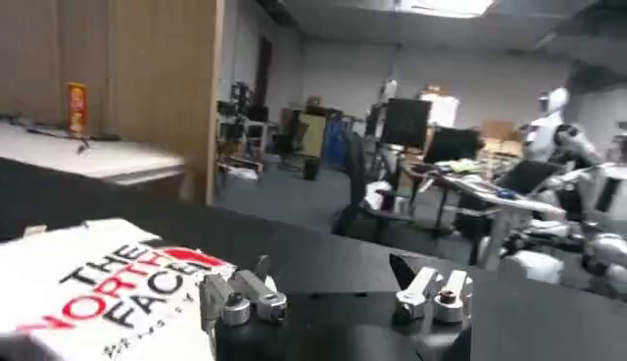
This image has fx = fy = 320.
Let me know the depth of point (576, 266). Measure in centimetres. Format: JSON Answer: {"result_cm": 251.2}
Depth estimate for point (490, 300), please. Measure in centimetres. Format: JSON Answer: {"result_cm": 45.8}
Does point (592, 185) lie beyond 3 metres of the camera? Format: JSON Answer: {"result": false}
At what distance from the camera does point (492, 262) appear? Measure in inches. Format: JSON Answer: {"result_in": 61.8}
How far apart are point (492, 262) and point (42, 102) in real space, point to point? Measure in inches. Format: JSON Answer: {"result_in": 101.3}
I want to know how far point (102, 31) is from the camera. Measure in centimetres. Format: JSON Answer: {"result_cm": 158.7}
